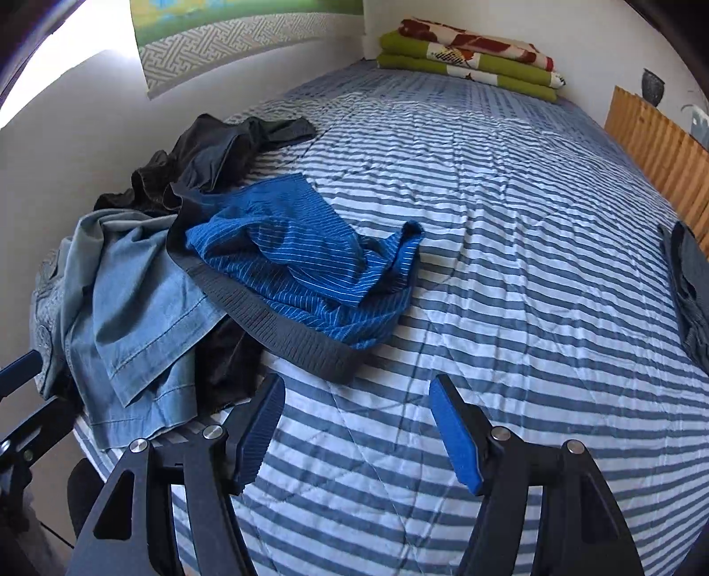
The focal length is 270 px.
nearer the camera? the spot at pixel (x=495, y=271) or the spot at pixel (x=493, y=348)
the spot at pixel (x=493, y=348)
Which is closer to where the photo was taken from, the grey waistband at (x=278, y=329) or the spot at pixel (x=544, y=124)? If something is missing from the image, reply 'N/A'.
the grey waistband at (x=278, y=329)
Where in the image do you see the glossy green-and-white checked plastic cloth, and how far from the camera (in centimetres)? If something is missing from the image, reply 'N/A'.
N/A
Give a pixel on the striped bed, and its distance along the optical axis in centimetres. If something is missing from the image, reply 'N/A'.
(x=510, y=266), 25.3 cm
